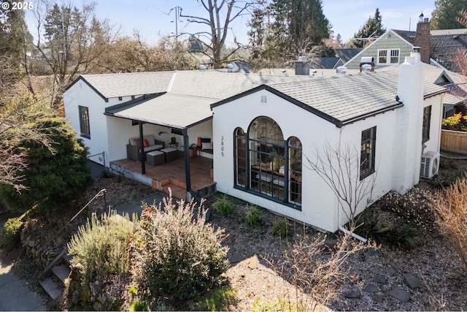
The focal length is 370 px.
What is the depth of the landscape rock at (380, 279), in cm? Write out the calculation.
Opposite edges: (373, 277), (386, 280)
Actual span: about 32.8 cm
Apparent span = sqrt((386 - 373)^2 + (280 - 277)^2) = 13 px
Depth = focal length * actual span / apparent span = 370 * 32.8 / 13 = 933.5 cm
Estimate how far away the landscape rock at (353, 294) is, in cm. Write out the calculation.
Opposite edges: (344, 294), (360, 294)
Actual span: about 36.1 cm
Apparent span = 360 - 344 = 16 px
Depth = focal length * actual span / apparent span = 370 * 36.1 / 16 = 834.8 cm
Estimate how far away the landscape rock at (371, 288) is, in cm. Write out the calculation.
Opposite edges: (365, 286), (378, 291)
Actual span: about 32.5 cm
Apparent span = sqrt((378 - 365)^2 + (291 - 286)^2) = 14 px
Depth = focal length * actual span / apparent span = 370 * 32.5 / 14 = 858.9 cm
